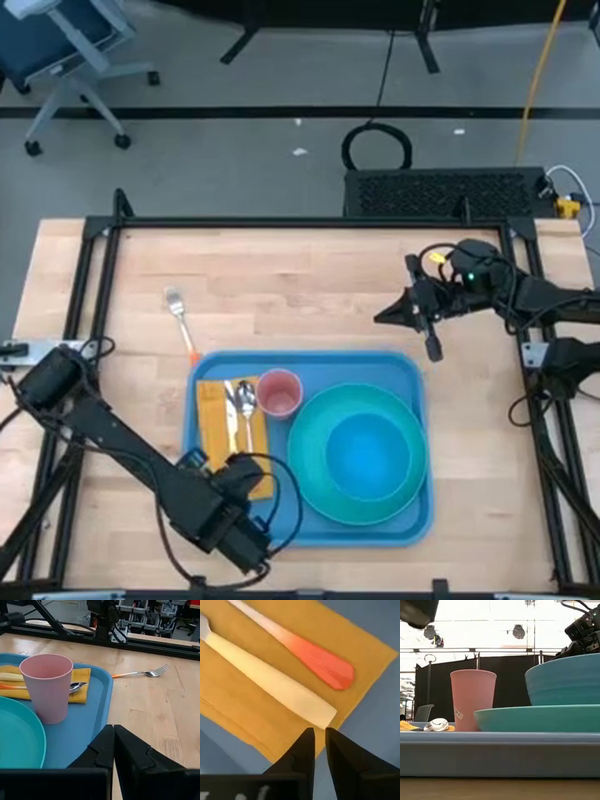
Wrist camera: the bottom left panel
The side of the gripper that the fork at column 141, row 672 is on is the right.
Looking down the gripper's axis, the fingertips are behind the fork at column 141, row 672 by 0.408 m.
